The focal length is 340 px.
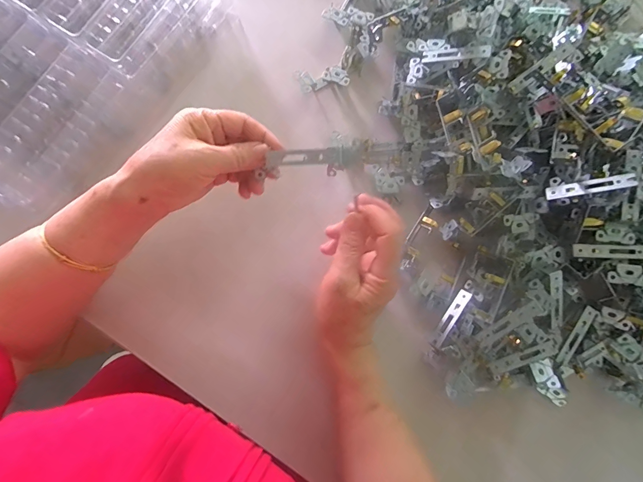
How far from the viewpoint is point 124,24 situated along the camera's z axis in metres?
0.378

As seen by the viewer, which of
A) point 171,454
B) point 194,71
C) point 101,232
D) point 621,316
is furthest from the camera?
point 194,71

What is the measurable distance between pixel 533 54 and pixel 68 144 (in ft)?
1.624

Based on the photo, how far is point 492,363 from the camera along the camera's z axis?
357 millimetres

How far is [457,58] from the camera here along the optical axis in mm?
363

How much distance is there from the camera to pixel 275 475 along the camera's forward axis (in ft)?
0.857

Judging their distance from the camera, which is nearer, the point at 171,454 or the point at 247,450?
the point at 171,454

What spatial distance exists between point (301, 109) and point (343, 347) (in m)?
0.284

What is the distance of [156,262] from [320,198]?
0.196 metres

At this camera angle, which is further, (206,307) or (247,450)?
(206,307)

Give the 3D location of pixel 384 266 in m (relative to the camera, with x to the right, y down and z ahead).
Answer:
(0.056, 0.023, 0.303)

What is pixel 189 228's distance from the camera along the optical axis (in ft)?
1.257

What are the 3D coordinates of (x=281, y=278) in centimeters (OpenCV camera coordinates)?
(-4.6, 4.3, 39.3)

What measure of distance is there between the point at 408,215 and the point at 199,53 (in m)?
0.331

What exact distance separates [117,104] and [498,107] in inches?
16.70

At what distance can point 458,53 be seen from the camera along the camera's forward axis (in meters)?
0.362

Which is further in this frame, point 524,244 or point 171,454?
point 524,244

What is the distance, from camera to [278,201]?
40.0 cm

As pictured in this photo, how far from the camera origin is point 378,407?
0.311 m

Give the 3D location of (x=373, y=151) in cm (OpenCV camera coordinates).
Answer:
(6.3, -11.0, 41.8)

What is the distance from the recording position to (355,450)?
320 millimetres

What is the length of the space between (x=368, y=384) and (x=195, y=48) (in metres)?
0.438

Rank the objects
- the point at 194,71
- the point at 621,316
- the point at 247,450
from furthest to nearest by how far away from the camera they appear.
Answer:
the point at 194,71
the point at 621,316
the point at 247,450
